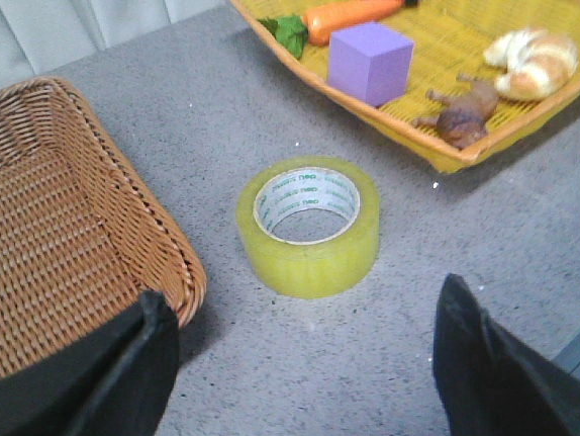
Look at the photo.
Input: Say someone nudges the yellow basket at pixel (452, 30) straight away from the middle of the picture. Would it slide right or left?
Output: right
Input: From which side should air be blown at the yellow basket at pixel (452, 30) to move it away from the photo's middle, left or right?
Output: left
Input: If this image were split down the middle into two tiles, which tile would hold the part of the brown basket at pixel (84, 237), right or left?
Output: left
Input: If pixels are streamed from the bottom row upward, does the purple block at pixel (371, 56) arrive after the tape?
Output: yes
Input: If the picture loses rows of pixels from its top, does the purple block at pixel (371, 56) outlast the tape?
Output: no
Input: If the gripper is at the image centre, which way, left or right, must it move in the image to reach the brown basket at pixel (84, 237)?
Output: left
